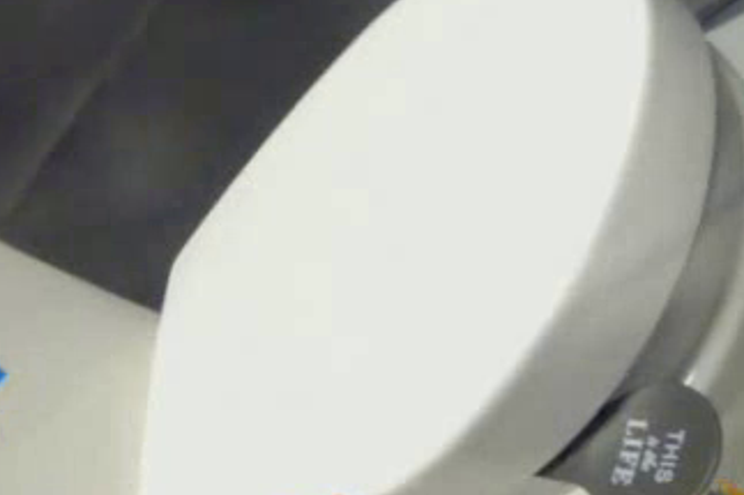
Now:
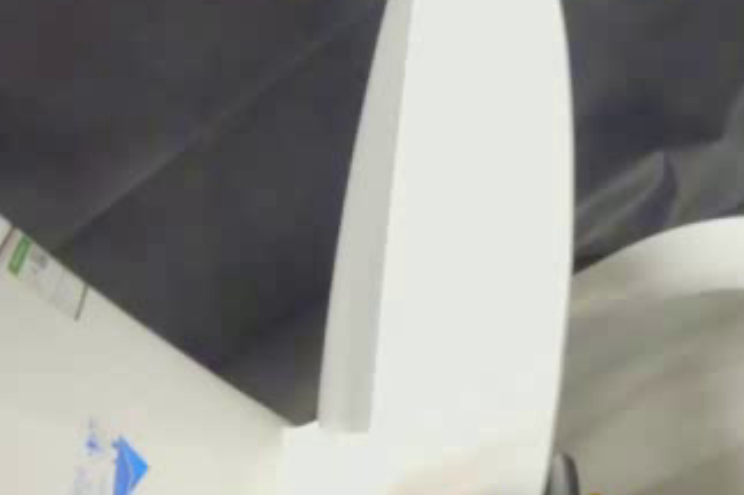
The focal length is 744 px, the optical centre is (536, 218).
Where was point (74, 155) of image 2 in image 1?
[3, 108]
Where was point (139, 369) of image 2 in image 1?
[4, 286]
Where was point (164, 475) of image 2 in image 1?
[22, 378]
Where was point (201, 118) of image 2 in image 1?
[105, 54]
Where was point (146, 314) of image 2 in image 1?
[116, 252]
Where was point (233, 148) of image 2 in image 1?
[143, 75]
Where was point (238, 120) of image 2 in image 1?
[139, 48]
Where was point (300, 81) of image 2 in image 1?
out of view
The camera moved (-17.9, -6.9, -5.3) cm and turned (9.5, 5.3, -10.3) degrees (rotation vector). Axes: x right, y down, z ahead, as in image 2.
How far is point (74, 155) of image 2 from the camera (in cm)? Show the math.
Match in image 1: (3, 108)
Lens distortion: too large to triangulate
Depth ≈ 83.9 cm
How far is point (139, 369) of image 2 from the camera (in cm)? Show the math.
Match in image 1: (4, 286)
Lens distortion: too large to triangulate
Depth ≈ 46.7 cm
